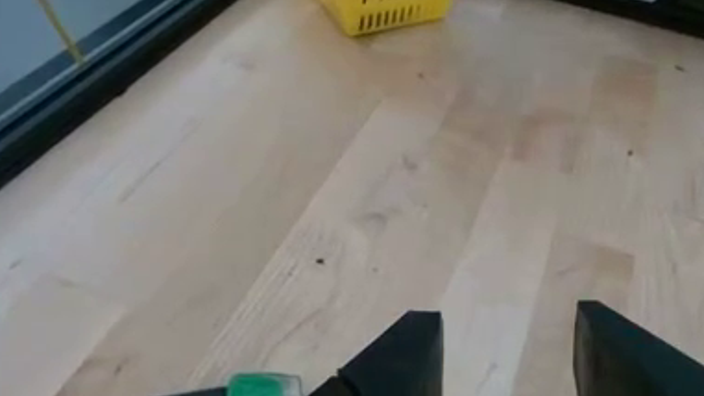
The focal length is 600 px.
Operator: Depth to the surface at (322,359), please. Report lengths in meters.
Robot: 0.29 meters
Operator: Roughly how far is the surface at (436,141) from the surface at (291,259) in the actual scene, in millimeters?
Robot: 131 millimeters
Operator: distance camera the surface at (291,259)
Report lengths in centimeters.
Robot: 33 centimeters
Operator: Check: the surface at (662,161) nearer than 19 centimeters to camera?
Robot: no
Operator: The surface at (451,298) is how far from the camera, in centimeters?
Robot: 31 centimeters
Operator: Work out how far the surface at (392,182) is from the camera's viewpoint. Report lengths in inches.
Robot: 15 inches
